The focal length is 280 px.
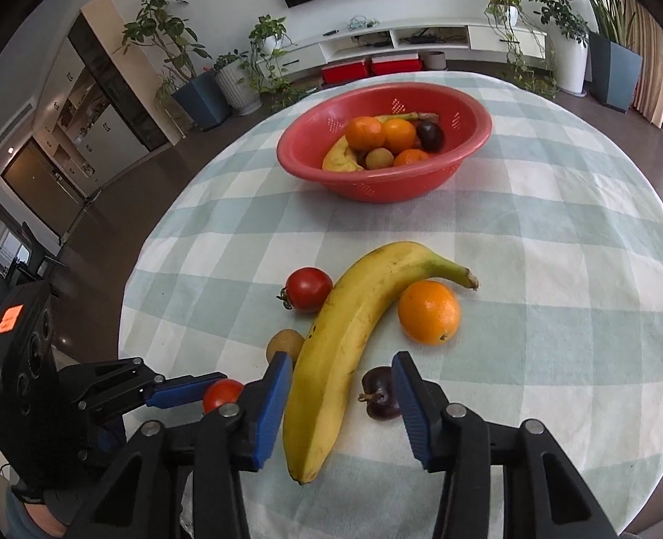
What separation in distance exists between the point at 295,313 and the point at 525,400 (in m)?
0.17

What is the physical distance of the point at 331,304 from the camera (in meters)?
0.16

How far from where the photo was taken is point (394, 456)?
0.410 ft

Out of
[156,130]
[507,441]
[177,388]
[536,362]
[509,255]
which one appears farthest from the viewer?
[156,130]

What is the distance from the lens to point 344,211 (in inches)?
9.49

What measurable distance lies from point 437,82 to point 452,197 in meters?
0.30

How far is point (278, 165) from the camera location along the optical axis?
1.066ft

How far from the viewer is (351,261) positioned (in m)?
0.21

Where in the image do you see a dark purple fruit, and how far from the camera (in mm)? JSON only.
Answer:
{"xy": [381, 399], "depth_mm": 127}

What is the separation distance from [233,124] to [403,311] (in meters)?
2.42

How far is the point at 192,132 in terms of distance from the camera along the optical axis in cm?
246.9

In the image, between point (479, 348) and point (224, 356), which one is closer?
point (479, 348)

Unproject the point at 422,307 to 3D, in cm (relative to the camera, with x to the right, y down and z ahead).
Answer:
(4.8, 2.0, 13.9)

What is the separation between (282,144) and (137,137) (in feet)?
11.52

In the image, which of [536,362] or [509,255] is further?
[509,255]

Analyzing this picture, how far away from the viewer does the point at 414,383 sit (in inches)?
3.52

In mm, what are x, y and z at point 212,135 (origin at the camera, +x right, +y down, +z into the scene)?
(-1051, -1199, 2065)

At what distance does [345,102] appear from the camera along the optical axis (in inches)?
10.92
